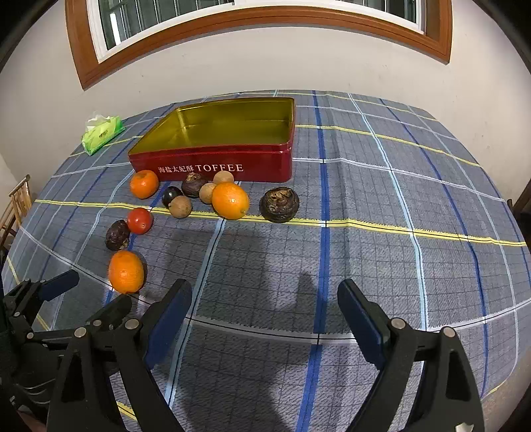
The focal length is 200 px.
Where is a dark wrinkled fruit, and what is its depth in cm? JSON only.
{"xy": [279, 203], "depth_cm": 19.2}
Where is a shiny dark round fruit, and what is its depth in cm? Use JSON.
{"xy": [172, 192], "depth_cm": 21.6}
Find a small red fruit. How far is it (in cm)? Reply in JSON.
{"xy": [139, 218], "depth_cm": 19.6}
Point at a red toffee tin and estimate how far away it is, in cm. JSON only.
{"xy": [244, 137], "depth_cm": 31.4}
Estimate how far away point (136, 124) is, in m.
0.463
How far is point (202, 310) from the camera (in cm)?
15.5
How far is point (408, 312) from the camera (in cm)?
13.4
